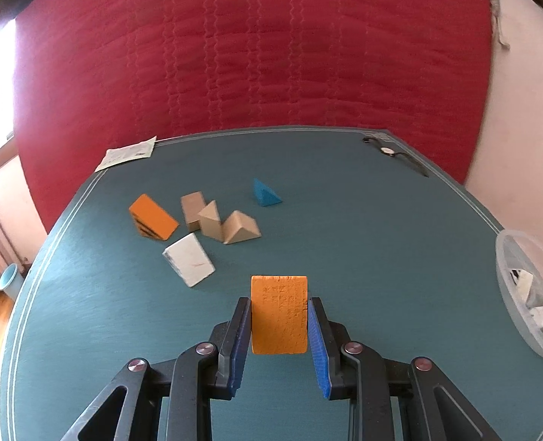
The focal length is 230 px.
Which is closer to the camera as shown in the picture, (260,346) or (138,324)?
(260,346)

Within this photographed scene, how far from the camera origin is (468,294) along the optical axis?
0.175 meters

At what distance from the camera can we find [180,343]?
15.3 cm

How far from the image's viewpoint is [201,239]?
0.245m

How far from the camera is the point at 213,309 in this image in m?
0.179

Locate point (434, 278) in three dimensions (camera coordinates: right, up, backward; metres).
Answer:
(0.170, -0.057, -0.195)

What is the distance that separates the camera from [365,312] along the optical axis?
0.567ft

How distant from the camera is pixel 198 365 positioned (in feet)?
0.215

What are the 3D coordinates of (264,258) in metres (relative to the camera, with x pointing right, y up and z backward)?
(-0.007, -0.037, -0.223)

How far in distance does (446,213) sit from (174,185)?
422mm

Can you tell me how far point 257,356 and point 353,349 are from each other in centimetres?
9.9

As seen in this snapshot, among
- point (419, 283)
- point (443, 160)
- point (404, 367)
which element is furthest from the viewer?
point (443, 160)

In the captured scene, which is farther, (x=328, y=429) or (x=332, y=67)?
(x=332, y=67)

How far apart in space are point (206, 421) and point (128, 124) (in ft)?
2.123

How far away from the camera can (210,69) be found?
0.460m

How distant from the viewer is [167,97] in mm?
477

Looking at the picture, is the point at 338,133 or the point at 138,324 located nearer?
the point at 138,324

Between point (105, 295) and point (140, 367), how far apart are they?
0.567 feet

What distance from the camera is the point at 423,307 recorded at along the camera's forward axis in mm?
172

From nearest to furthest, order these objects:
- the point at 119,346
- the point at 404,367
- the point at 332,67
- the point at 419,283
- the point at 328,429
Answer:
the point at 404,367 → the point at 328,429 → the point at 119,346 → the point at 419,283 → the point at 332,67

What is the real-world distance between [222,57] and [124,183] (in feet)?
1.179

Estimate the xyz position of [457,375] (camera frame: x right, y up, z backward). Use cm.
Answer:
(15.3, -12.3, -11.3)

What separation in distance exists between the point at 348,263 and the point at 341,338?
14.0cm
